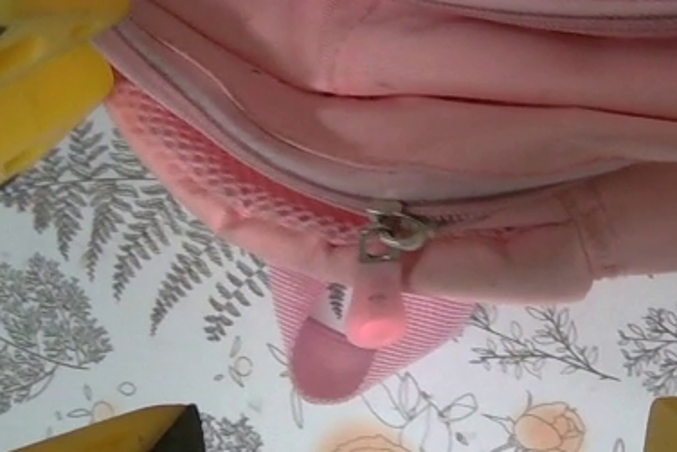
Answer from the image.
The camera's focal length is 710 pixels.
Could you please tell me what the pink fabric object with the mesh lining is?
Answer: It looks like a pink bag, possibly a backpack.
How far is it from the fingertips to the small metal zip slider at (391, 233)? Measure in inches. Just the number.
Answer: 2.5
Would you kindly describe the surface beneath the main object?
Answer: It is a white surface printed with grey ferns and leafy sprigs and some peach-coloured flowers.
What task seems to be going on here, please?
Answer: The gripper seems to be opening or closing a zip on a pink bag.
